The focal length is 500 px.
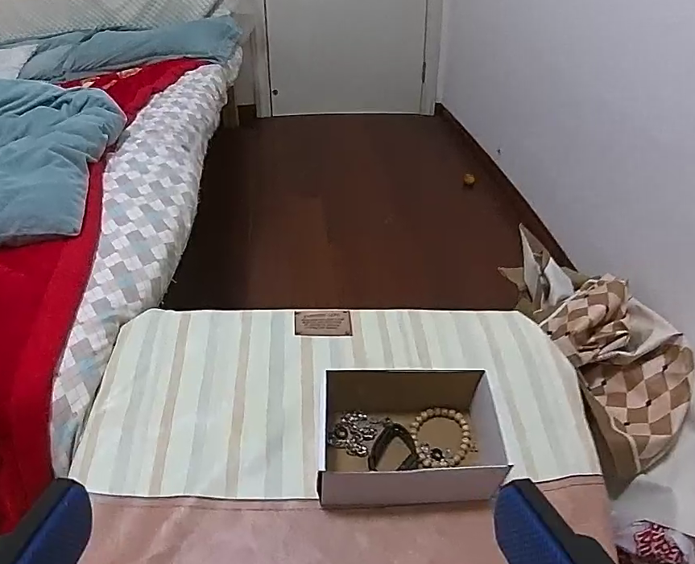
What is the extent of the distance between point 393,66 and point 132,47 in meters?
1.30

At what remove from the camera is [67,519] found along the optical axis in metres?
0.09

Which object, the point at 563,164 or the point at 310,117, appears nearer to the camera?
the point at 563,164

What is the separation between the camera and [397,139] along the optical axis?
229.5cm

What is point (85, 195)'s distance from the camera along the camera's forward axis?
781 millimetres

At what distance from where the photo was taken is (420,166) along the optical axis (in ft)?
6.79

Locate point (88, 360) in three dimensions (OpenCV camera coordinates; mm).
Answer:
(-321, 92, 550)

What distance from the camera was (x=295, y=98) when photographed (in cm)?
243.9

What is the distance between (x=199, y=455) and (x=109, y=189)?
0.60m

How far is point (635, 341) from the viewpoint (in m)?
0.91

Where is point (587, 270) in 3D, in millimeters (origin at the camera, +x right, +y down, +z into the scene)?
(719, -50, 1358)

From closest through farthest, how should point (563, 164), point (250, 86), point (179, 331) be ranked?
1. point (179, 331)
2. point (563, 164)
3. point (250, 86)

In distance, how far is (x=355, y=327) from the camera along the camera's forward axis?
65.0cm

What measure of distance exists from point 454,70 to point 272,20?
90.6cm

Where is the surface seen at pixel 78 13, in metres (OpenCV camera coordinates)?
(-1.197, -1.315, 1.821)

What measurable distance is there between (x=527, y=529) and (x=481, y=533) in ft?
1.32

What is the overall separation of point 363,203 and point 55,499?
1752mm

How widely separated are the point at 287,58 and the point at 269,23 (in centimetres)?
20.6

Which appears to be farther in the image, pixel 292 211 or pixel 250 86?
pixel 250 86

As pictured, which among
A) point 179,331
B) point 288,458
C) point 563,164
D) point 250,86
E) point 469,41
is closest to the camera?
point 288,458

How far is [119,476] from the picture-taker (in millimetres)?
453

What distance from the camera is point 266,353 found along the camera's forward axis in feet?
1.99

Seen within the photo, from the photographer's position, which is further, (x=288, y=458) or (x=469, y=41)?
(x=469, y=41)
